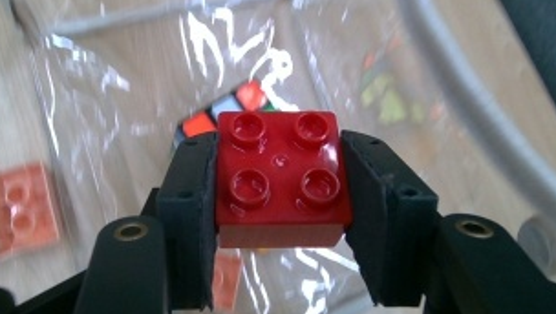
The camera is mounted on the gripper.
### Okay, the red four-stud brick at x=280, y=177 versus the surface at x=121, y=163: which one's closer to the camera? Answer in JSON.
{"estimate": "red four-stud brick at x=280, y=177"}

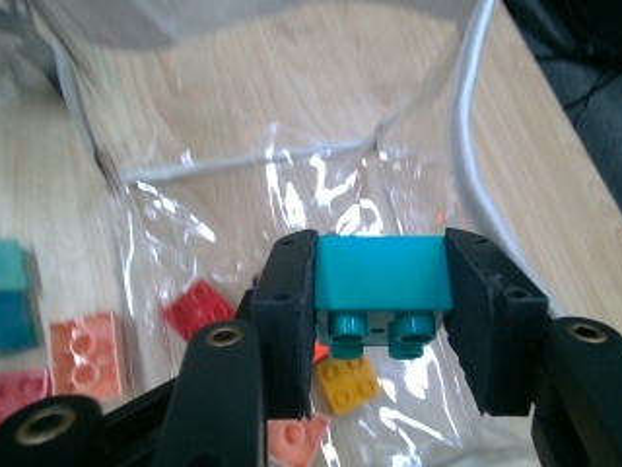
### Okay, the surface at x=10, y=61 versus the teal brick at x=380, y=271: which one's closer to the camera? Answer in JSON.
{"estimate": "teal brick at x=380, y=271"}

